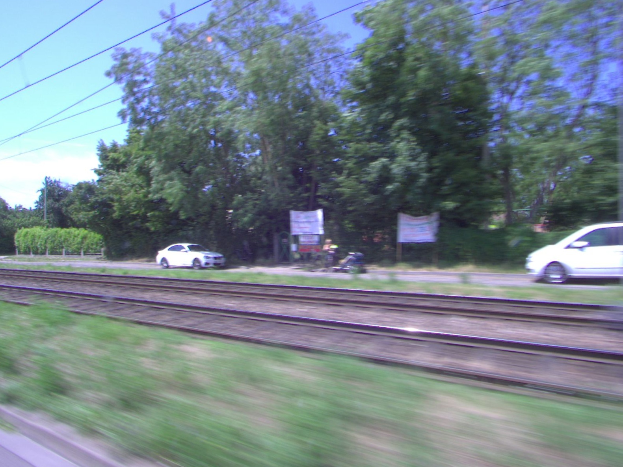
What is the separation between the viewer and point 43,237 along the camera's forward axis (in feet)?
123

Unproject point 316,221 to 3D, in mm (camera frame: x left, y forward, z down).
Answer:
(-286, 22026, -625)

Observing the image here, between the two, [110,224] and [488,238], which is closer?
[488,238]

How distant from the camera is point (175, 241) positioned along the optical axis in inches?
1075

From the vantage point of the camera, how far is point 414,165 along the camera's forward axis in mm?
16559

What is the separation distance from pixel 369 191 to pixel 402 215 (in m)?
1.95

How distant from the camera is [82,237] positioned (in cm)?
3377

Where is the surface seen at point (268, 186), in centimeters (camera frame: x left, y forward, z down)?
(269, 2418, -284)

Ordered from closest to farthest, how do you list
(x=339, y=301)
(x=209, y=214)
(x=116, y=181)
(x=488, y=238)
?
(x=339, y=301) → (x=488, y=238) → (x=209, y=214) → (x=116, y=181)

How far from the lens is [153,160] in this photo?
25117 mm

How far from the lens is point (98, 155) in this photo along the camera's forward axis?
30.7 m

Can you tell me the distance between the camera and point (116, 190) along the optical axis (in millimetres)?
26513

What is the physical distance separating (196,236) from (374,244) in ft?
41.6

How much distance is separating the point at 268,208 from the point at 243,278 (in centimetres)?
937

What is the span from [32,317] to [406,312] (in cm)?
647

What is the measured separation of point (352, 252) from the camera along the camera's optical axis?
20344mm

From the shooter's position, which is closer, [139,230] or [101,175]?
[139,230]

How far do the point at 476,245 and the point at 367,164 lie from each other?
19.5ft

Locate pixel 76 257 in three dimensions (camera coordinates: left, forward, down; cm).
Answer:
(2086, 3392, 205)

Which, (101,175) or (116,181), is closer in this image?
(116,181)

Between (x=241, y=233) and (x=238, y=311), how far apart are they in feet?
56.2

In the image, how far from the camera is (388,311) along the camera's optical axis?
8019 millimetres

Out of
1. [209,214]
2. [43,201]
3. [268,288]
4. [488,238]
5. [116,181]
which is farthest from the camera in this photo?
[43,201]
